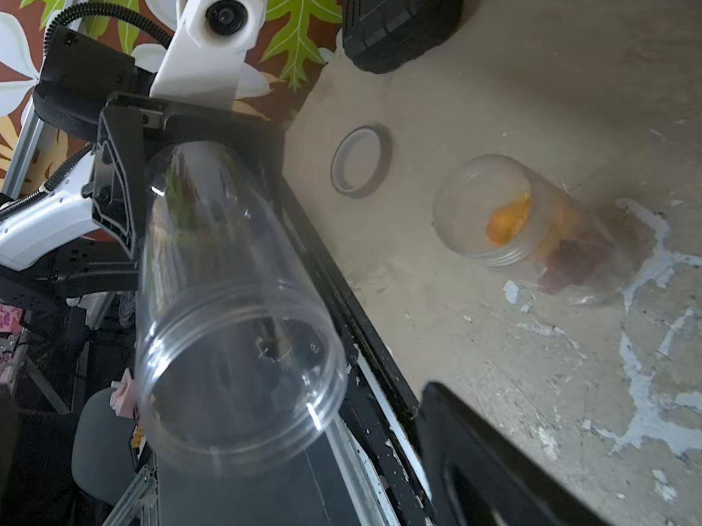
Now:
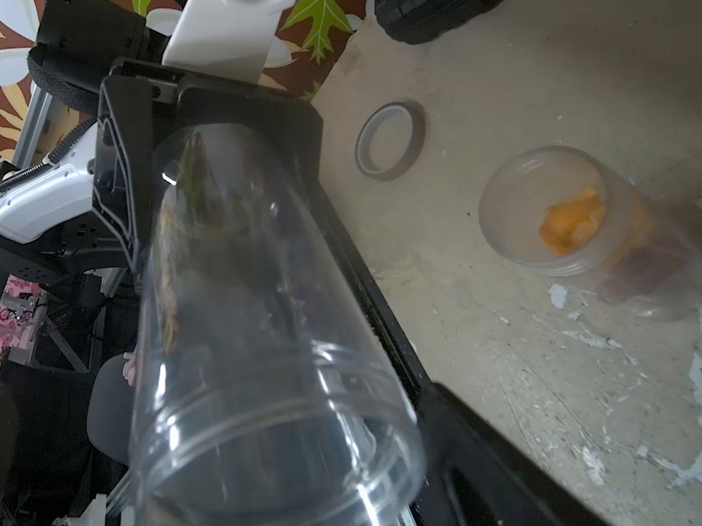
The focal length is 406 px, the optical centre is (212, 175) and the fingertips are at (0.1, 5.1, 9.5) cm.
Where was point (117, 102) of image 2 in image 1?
[114, 127]
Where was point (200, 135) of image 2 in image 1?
[182, 153]
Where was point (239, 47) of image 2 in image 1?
[213, 82]
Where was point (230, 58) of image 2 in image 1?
[206, 90]
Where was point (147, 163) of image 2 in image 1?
[140, 176]
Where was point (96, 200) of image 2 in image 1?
[95, 211]
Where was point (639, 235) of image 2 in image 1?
[564, 227]
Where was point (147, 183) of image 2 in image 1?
[141, 191]
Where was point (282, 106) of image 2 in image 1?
[249, 126]
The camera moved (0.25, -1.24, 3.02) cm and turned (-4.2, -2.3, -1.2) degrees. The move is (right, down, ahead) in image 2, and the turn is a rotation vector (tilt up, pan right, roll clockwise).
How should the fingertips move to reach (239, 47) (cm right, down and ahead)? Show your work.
Same point in image 1: (213, 82)
Lens distortion: small
Corrected for the turn = (213, 82) rotated by (4.2, 2.3, 1.2) degrees = (232, 50)
Shift in x = 232 - 239 = -7 px, too small to triangulate
Estimated depth ≈ 19.2 cm
Right of the camera ≈ 1.3 cm
Down from the camera ≈ -5.6 cm
From the fingertips = (right, down, depth) - fingertips = (1.3, -5.6, 19.2) - (0.1, 5.1, 9.5) = (1.2, -10.7, 9.7) cm
If I closed now, would that point be between the fingertips? no
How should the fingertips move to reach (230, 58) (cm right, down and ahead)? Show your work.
Same point in image 1: (206, 90)
Lens distortion: small
Corrected for the turn = (206, 90) rotated by (4.2, 2.3, 1.2) degrees = (224, 58)
Shift in x = 224 - 230 = -6 px, too small to triangulate
Estimated depth ≈ 19.7 cm
Right of the camera ≈ 0.9 cm
Down from the camera ≈ -5.3 cm
From the fingertips = (right, down, depth) - fingertips = (0.9, -5.3, 19.7) - (0.1, 5.1, 9.5) = (0.8, -10.4, 10.2) cm
If I closed now, would that point be between the fingertips? no
